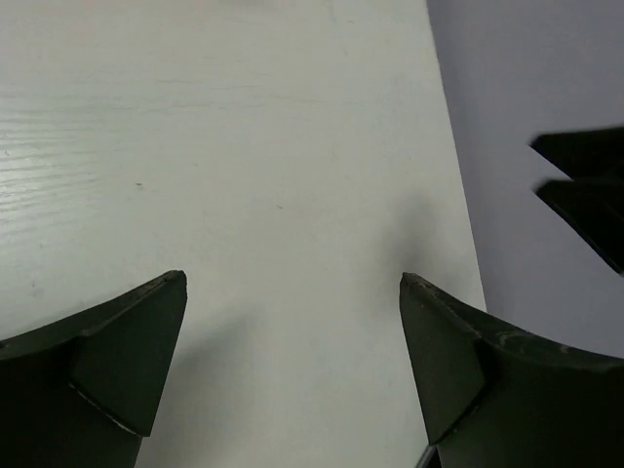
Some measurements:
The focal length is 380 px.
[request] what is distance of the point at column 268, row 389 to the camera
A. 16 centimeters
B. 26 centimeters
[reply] B
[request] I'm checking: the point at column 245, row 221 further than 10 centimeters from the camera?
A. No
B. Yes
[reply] B
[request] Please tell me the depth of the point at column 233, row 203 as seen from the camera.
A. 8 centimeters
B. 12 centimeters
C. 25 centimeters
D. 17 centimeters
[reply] C
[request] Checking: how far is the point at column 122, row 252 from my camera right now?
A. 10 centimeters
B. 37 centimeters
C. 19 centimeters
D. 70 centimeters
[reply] C
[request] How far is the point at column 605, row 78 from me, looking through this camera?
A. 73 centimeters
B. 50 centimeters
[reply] B
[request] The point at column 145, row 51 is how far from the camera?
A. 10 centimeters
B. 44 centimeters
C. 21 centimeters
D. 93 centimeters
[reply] C
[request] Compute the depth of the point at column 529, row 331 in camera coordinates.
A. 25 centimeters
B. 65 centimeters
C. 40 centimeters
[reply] B
